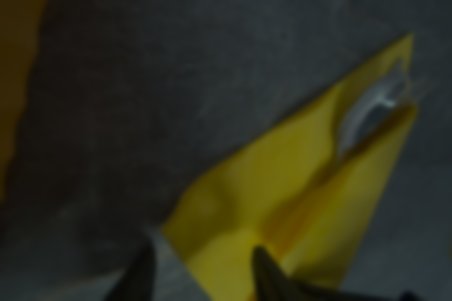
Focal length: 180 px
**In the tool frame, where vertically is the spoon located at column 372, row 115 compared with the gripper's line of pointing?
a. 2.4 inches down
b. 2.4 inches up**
b. 2.4 inches up

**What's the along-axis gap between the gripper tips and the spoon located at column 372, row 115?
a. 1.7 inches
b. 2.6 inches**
a. 1.7 inches

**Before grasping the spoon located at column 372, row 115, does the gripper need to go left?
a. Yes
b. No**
b. No

